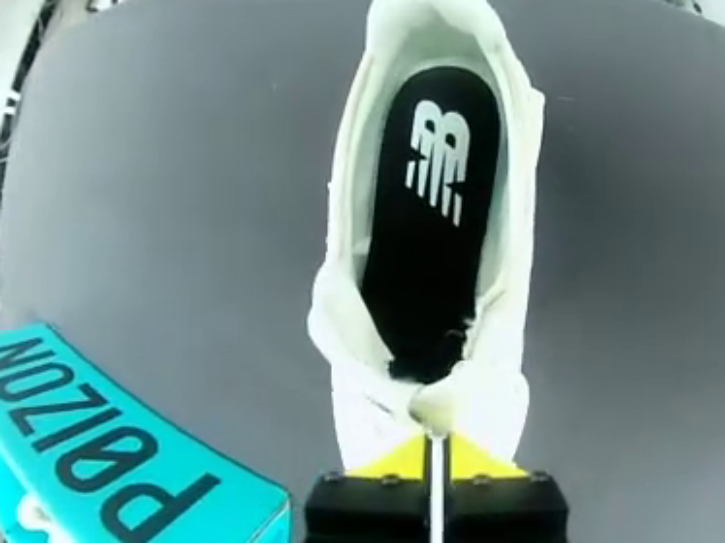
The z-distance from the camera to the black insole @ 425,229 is 0.186 m.
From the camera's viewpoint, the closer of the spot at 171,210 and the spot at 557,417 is the spot at 557,417.
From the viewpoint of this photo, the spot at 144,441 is 0.286 m away.
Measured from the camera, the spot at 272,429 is 0.284 m away.
